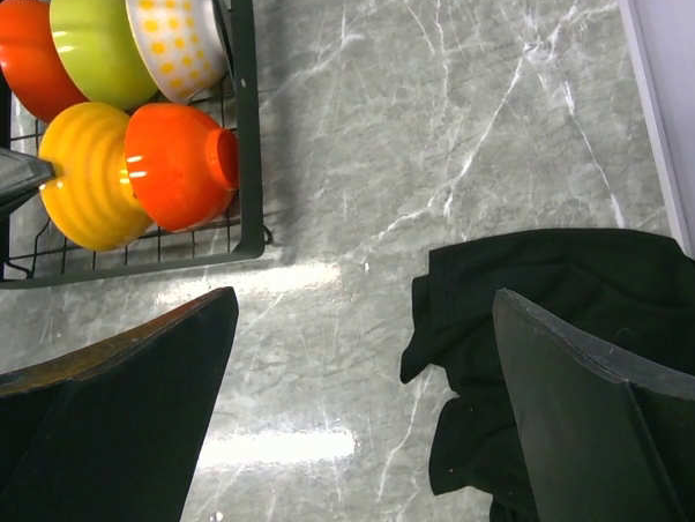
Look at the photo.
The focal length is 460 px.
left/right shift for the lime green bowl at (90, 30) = 24 centimeters left.
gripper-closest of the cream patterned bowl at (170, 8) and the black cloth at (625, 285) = The black cloth.
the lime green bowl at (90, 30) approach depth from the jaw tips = 29 centimeters.
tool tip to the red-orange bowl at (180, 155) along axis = 19 centimeters.
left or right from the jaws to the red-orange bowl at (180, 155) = Left.
